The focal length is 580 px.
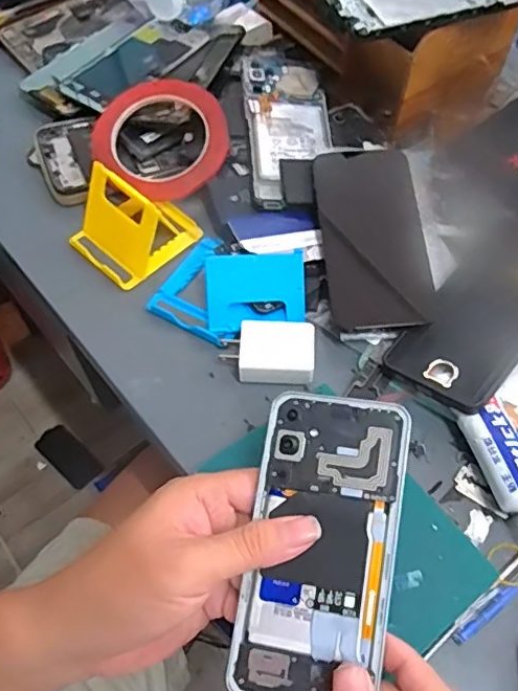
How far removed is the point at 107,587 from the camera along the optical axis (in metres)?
0.28

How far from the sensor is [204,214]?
50.7cm

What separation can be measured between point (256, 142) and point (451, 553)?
353mm

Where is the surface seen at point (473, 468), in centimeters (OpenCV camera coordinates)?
(14.4, 8.3, 37.7)

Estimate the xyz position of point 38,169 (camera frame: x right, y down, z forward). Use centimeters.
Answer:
(-18.9, -15.0, 53.5)

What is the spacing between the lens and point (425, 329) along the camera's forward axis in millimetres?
420

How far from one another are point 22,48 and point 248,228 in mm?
324

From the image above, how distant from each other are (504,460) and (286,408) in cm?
14.6

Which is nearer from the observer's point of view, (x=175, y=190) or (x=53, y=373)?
(x=175, y=190)

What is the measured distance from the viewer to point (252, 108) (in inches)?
20.04

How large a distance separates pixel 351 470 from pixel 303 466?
0.03m

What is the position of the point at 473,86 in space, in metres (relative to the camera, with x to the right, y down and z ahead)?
(0.204, -0.243, 0.558)

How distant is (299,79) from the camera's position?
531mm

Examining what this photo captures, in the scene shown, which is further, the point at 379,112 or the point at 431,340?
the point at 379,112

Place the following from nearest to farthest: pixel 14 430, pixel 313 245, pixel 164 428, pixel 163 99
pixel 164 428 → pixel 313 245 → pixel 163 99 → pixel 14 430

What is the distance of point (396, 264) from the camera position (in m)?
0.45

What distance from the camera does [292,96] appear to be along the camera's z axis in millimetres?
525

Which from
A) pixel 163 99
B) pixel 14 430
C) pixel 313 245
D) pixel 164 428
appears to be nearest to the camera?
pixel 164 428

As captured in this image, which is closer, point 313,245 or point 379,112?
point 313,245

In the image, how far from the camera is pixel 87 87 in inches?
21.93

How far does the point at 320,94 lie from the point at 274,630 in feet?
1.44

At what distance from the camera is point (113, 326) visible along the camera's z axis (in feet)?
1.48
